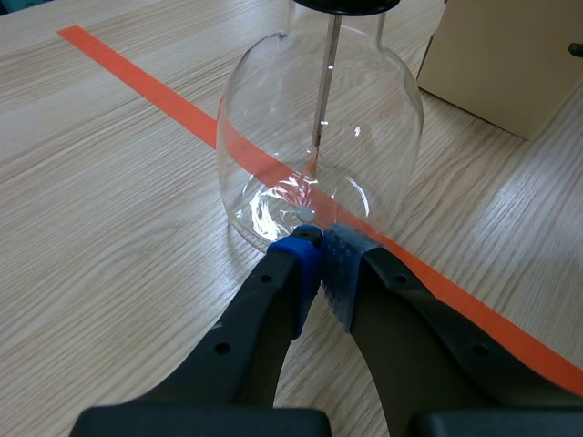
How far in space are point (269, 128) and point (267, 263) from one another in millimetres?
60

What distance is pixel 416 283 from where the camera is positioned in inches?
3.46

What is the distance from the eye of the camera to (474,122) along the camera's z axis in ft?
0.869

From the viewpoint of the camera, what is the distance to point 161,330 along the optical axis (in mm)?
163

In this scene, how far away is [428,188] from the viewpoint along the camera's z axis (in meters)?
0.223

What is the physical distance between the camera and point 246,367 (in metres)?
0.061

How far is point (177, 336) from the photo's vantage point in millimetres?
162

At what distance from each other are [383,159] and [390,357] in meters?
0.086

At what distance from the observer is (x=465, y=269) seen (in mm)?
190

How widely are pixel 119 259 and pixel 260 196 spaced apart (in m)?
0.087

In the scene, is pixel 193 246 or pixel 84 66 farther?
pixel 84 66

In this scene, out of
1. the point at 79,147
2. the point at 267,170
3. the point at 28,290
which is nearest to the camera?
the point at 267,170

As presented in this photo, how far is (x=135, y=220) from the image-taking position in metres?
0.198

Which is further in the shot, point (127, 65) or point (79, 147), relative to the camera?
point (127, 65)

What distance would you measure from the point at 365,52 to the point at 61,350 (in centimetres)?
17.4

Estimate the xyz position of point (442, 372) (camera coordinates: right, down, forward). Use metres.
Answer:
(0.028, 0.028, 0.067)

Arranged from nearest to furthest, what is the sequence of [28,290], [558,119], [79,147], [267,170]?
1. [267,170]
2. [28,290]
3. [79,147]
4. [558,119]

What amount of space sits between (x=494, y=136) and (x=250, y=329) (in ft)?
0.837

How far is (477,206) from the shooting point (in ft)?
0.709

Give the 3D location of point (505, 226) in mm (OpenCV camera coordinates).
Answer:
(123, 0, 208)

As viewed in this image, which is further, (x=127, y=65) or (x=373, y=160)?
(x=127, y=65)

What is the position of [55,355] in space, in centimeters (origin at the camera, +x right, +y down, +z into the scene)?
(-10.4, 5.6, 15.4)

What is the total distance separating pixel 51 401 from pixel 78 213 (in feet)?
0.322
